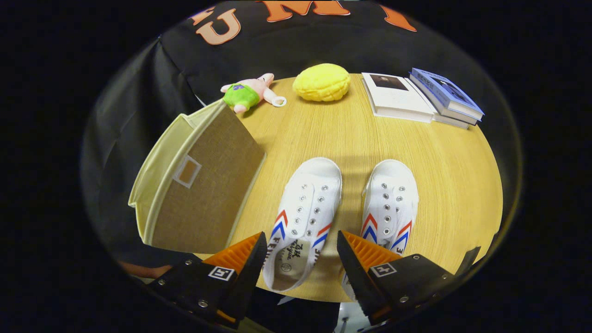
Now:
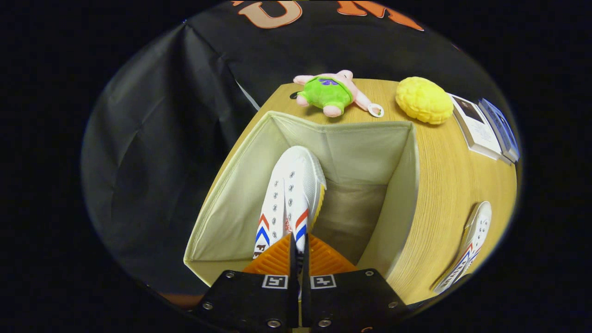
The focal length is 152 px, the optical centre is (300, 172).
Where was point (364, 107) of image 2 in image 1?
[269, 100]
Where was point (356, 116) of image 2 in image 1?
[264, 109]
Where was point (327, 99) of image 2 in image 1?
[236, 100]
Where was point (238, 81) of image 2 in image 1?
[196, 93]
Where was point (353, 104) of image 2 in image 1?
[263, 100]
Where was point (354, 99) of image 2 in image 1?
[262, 96]
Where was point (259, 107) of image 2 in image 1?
hidden
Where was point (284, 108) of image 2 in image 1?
hidden
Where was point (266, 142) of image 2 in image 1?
[177, 133]
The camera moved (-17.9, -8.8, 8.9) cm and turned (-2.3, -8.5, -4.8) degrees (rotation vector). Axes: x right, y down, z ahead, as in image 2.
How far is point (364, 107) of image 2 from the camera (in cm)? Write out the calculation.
Match in image 1: (269, 100)
Lens distortion: too large to triangulate
Estimated depth ≈ 33.9 cm
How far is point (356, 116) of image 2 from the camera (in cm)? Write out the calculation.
Match in image 1: (264, 109)
Lens distortion: too large to triangulate
Estimated depth ≈ 35.4 cm
